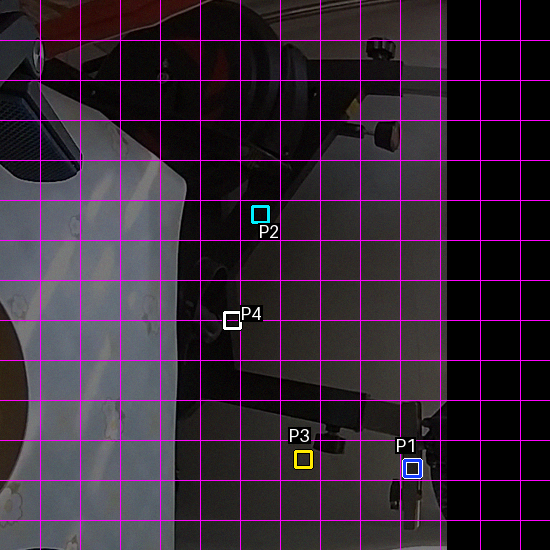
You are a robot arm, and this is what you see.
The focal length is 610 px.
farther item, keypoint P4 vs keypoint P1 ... Keypoint P4.
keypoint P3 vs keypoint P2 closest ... Keypoint P2.
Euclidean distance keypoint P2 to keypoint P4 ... 19.3 cm.
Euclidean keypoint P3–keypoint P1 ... 40.5 cm.
